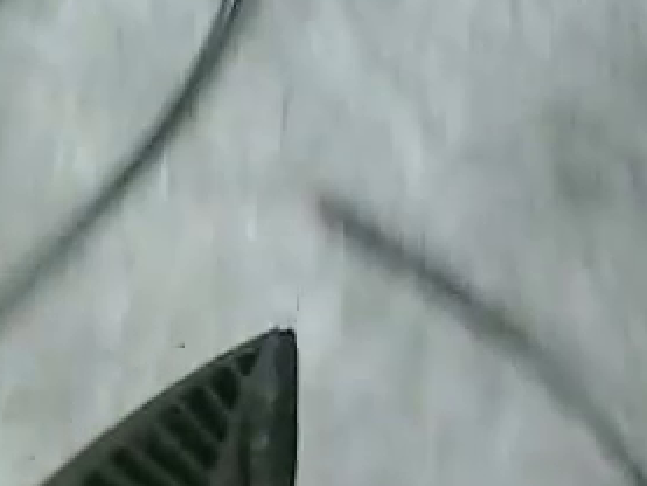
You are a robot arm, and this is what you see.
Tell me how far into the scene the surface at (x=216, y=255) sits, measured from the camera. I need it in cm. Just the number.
20.1
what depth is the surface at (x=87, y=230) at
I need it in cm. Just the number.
19.9
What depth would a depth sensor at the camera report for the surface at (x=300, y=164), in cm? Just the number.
20.0
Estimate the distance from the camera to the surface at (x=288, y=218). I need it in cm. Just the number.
20.1
